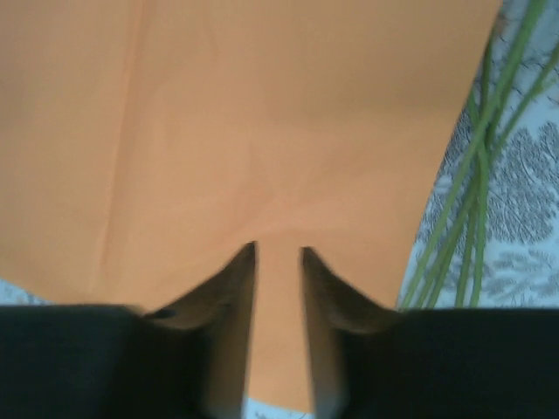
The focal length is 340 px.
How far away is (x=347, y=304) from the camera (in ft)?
0.273

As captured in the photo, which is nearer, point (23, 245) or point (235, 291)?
point (235, 291)

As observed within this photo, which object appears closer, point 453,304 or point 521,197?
point 521,197

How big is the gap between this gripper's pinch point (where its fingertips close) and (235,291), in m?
0.058

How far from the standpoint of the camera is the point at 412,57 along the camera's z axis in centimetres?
23.8

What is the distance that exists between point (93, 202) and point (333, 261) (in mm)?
240

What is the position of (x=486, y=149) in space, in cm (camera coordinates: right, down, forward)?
(14.2, -4.0, 23.5)

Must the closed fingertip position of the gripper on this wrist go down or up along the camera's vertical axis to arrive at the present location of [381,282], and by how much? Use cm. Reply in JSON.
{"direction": "down", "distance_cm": 4.0}

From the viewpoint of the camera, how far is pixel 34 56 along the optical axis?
326mm

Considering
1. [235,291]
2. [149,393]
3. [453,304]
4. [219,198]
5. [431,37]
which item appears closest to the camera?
[149,393]

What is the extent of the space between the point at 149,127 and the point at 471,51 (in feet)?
0.846

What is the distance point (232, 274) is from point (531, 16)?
24.9cm

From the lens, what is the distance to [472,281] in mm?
252

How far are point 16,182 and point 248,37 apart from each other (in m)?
0.292

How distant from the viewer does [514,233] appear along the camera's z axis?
0.239 meters

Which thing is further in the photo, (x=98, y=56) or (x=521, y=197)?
(x=98, y=56)

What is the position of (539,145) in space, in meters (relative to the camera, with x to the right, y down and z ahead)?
(0.171, -0.042, 0.226)

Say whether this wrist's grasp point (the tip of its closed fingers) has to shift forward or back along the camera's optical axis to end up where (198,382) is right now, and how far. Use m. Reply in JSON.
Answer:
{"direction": "back", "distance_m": 0.091}

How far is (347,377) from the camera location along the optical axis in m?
0.057

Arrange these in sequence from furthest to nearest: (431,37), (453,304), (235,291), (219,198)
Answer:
(219,198), (453,304), (431,37), (235,291)

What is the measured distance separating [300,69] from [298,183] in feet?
0.287

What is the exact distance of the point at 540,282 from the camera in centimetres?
24.0

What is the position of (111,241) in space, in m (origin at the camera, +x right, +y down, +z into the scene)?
(-0.168, 0.033, 0.338)

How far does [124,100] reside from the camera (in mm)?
307

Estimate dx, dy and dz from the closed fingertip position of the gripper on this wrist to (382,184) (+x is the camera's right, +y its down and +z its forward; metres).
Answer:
(0.078, -0.037, 0.109)

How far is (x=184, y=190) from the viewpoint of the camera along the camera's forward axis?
30.5 centimetres

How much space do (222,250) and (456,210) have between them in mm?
191
